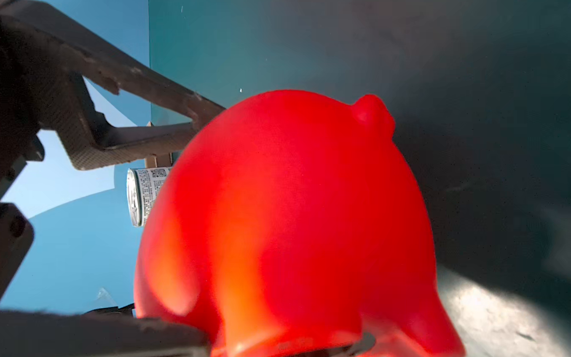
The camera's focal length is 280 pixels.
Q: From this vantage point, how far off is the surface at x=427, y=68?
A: Around 12 centimetres
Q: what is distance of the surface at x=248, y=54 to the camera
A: Around 23 centimetres
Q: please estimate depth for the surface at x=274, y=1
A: Around 20 centimetres
